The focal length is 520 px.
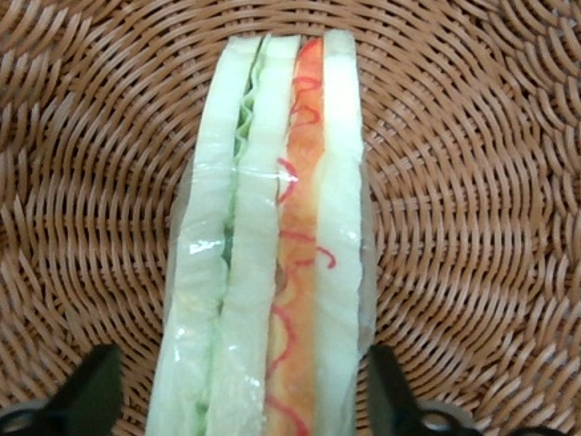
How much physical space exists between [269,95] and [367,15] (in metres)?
0.063

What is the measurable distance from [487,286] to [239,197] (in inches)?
5.03

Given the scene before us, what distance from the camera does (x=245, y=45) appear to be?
178mm

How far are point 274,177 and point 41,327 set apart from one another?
0.140m

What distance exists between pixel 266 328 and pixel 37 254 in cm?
14.1

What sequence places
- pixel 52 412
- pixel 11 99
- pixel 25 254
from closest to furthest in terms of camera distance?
pixel 52 412
pixel 11 99
pixel 25 254

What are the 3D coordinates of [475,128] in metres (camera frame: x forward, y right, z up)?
(0.204, 0.073, 0.036)

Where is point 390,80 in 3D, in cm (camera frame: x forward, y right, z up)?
(20.0, 3.9, 5.4)

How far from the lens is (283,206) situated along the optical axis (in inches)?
5.56

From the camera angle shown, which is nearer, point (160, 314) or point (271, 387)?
point (271, 387)

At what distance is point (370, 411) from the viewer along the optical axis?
152mm

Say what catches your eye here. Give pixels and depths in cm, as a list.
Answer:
- basket [17, 137]: 20.3 cm
- sandwich [270, 271]: 13.2 cm

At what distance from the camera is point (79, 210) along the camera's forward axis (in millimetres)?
214

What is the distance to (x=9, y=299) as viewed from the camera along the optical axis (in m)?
0.214

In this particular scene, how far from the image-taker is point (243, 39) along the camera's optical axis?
0.597 ft

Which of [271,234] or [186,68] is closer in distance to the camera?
[271,234]

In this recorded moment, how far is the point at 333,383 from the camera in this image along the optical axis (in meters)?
0.123

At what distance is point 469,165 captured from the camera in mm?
206
